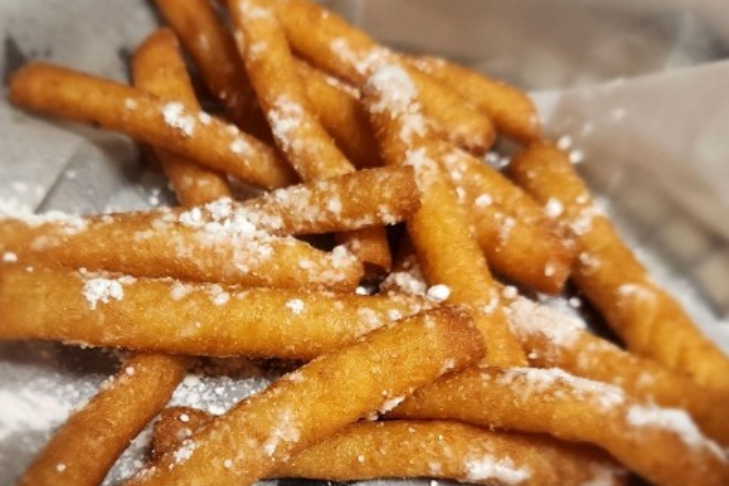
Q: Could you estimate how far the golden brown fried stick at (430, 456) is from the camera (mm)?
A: 273 mm, roughly.
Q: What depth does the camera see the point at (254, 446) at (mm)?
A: About 257 mm.
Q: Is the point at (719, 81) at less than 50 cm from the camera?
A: Yep
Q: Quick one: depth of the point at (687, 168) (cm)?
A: 32.3 cm or so.
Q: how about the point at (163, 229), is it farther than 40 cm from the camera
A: Nope
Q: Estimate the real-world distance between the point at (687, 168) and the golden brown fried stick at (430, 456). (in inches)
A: Approximately 3.9 in.
